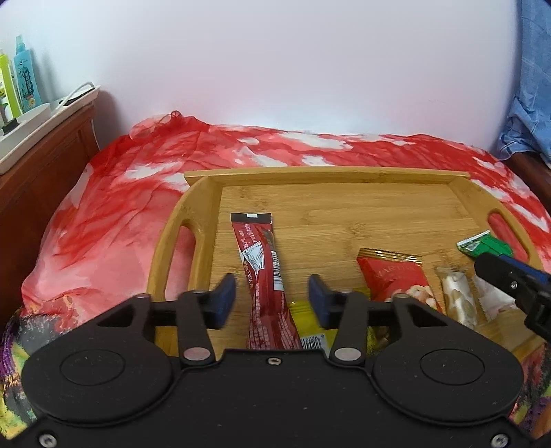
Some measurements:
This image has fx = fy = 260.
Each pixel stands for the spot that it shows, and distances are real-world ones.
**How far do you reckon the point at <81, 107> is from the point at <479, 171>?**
Estimated: 0.761 m.

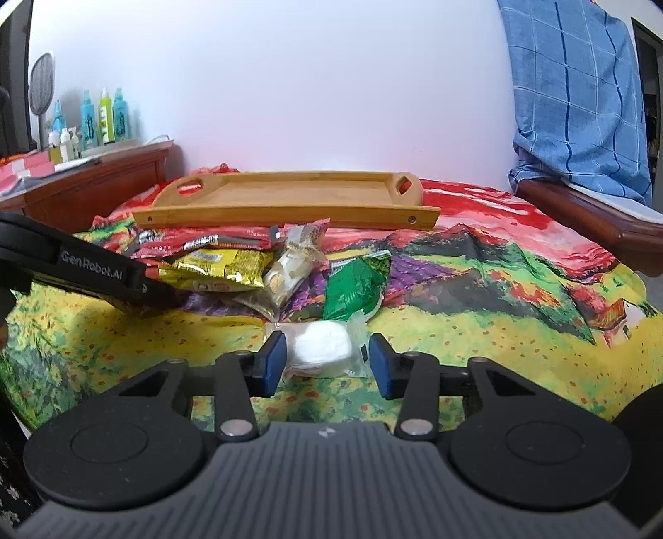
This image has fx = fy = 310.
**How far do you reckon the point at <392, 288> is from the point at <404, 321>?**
Estimated: 0.035 m.

